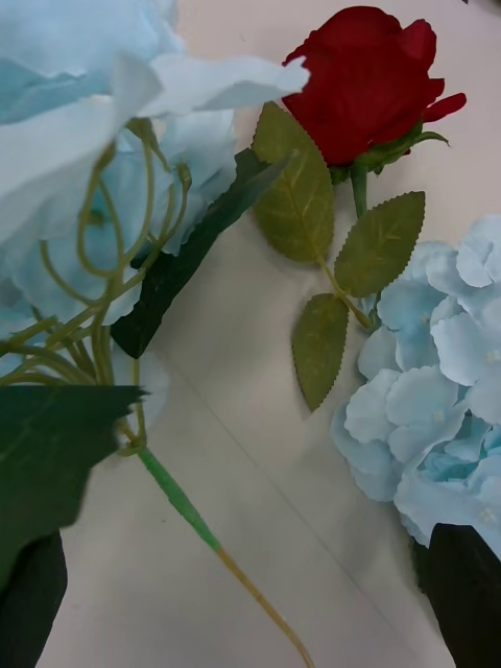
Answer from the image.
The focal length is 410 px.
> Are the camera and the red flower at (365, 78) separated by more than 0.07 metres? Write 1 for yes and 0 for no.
1
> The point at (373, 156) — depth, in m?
about 0.19 metres
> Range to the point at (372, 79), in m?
about 0.17 metres
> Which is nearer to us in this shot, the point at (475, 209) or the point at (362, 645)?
the point at (362, 645)
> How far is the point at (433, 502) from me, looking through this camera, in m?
about 0.17 metres
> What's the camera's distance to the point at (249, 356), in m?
about 0.20 metres
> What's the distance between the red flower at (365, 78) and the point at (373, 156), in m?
about 0.03 metres
